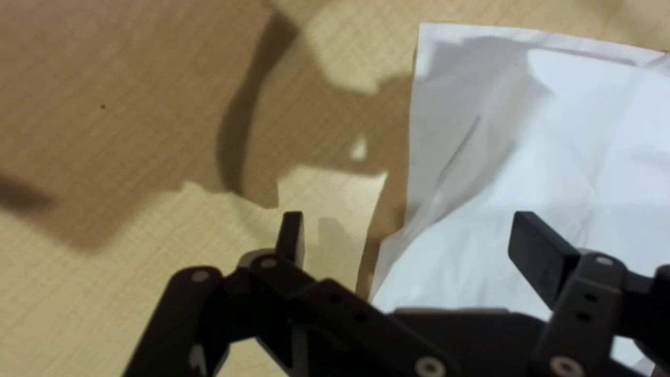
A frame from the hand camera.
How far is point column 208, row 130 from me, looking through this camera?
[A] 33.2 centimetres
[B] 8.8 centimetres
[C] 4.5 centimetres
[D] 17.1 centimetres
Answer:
[D] 17.1 centimetres
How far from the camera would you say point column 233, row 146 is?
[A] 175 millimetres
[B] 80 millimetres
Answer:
[A] 175 millimetres
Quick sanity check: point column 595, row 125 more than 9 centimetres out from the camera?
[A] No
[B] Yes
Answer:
[B] Yes
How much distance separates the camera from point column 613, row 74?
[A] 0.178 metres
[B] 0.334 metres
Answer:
[A] 0.178 metres
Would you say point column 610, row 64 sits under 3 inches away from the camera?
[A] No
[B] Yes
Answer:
[A] No
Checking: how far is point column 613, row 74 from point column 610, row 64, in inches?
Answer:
0.2 inches
